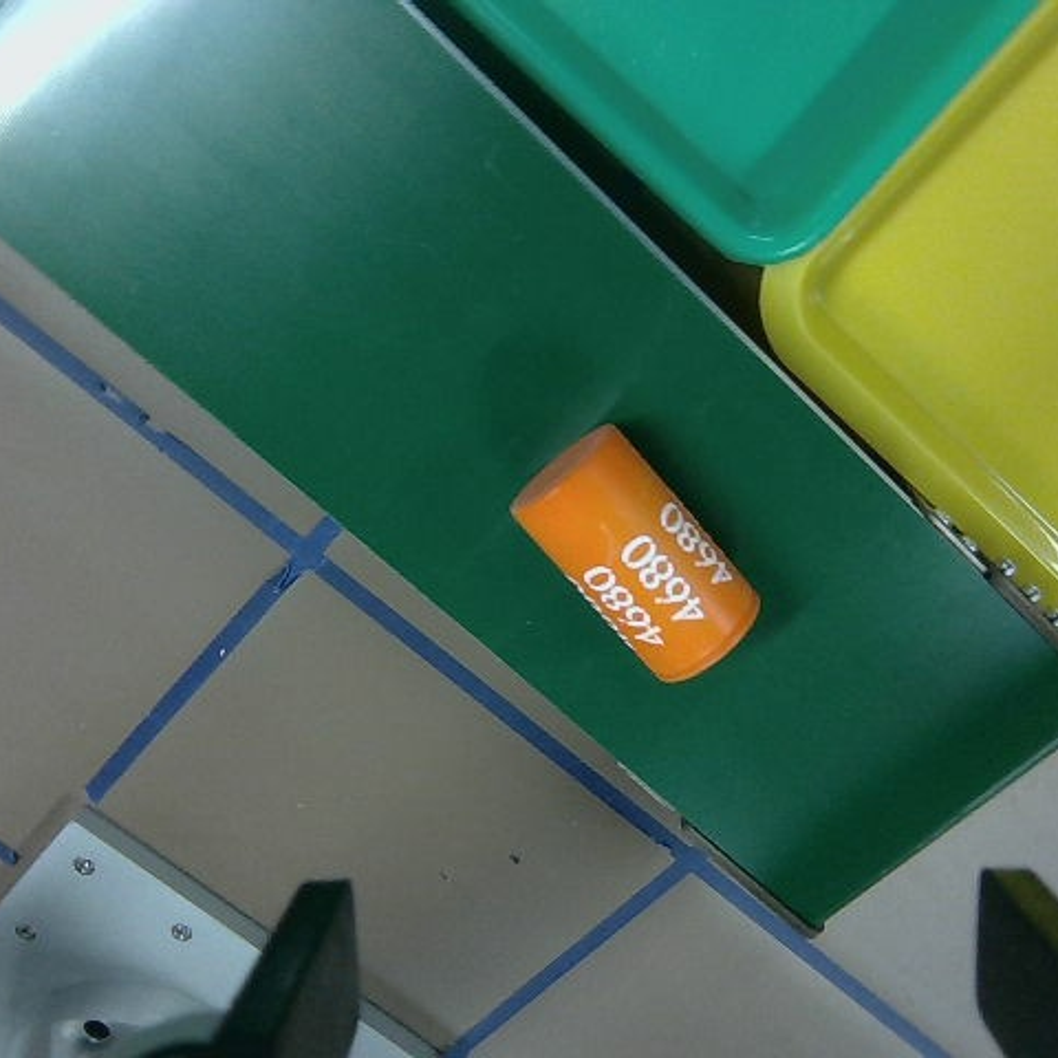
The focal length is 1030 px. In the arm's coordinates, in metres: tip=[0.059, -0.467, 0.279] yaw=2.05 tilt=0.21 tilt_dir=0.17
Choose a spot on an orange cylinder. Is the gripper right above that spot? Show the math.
Orange cylinder: at (607, 519)
Spot straight below the gripper: (655, 536)
Error right in the picture ≈ -0.016 m
Error up in the picture ≈ 0.006 m
Picture right, in the arm's axes = (cos(yaw), sin(yaw)) = (cos(2.05), sin(2.05)) = (-0.461, 0.887)
Picture up, in the arm's axes = (-sin(yaw), cos(yaw)) = (-0.887, -0.461)
Move = error right · picture right + error up · picture up = -0.016 · (-0.461, 0.887) + 0.006 · (-0.887, -0.461) = (0.002, -0.017) m
Goal = tip + move = (0.059, -0.467) + (0.002, -0.017) = (0.061, -0.484) m
Distance to move = √(0.002² + (-0.017)²) = 0.017 m
Lined up (within 0.02 m)? 0.017 < 0.02, so yes
